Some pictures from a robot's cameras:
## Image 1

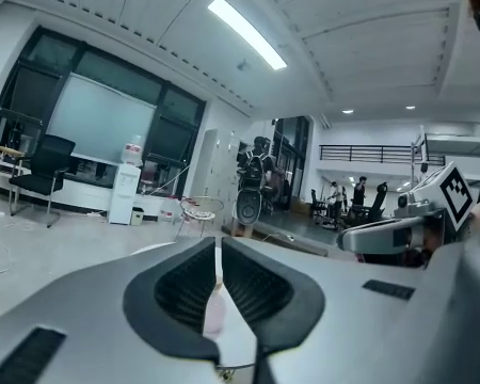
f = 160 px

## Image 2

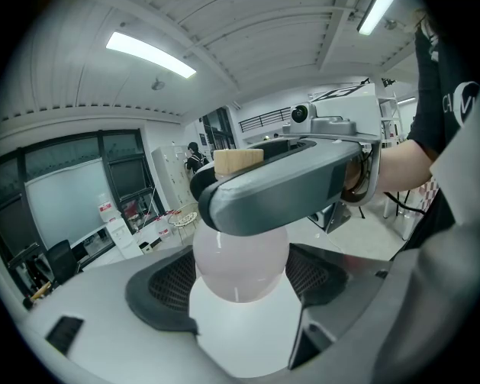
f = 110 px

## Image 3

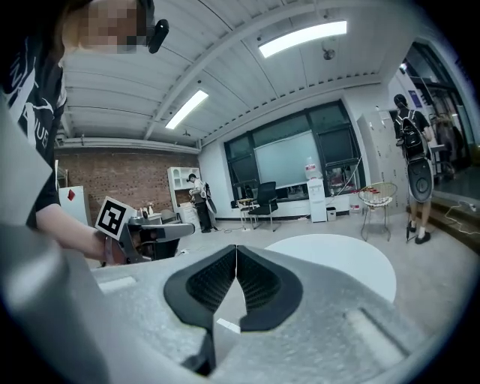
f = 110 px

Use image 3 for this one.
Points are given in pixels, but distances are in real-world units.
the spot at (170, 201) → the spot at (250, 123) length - 3.15 m
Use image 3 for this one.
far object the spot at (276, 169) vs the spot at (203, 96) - the spot at (276, 169)
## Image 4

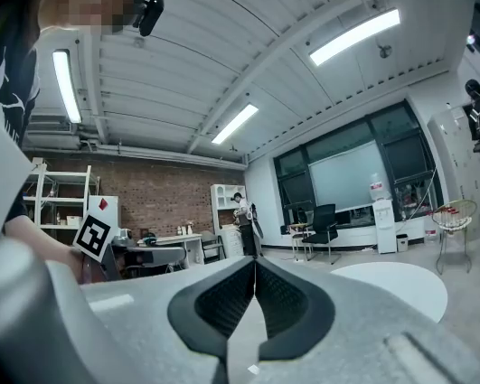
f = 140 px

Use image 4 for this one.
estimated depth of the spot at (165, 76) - 1.43 m
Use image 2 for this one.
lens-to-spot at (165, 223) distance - 2.01 m
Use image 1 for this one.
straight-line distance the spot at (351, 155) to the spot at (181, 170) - 7.58 m
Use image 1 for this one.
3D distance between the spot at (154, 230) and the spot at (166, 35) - 2.96 m
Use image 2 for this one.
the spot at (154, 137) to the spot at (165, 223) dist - 2.02 m
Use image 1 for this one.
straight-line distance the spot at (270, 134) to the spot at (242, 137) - 1.26 m
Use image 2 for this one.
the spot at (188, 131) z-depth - 3.25 m
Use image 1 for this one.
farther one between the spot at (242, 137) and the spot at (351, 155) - the spot at (351, 155)
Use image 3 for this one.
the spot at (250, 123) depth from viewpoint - 2.81 m
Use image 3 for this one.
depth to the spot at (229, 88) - 1.77 m
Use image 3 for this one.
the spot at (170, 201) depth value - 3.02 m
